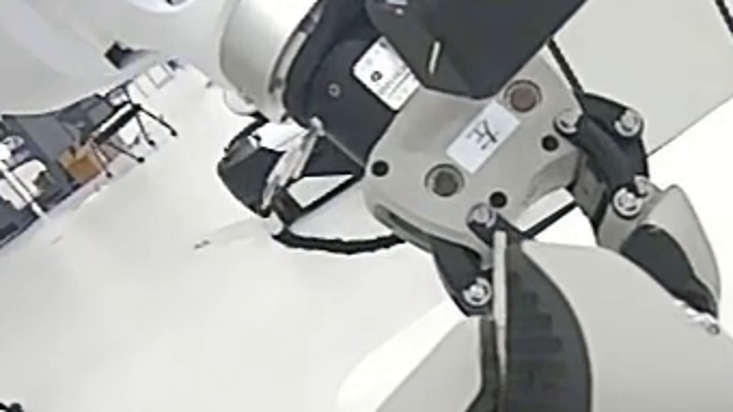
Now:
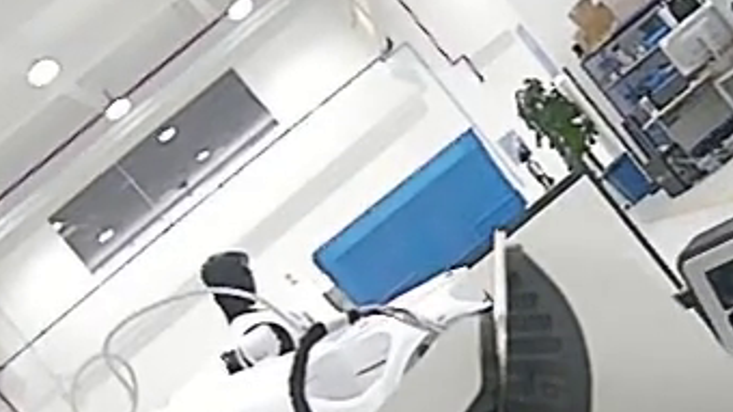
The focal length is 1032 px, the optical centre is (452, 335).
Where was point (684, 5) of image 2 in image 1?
out of view
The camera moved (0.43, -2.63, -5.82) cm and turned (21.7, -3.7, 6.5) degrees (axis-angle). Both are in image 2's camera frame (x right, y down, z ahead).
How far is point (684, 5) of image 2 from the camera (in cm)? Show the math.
Match in image 1: out of view, so can't triangulate
Depth ≈ 708.4 cm
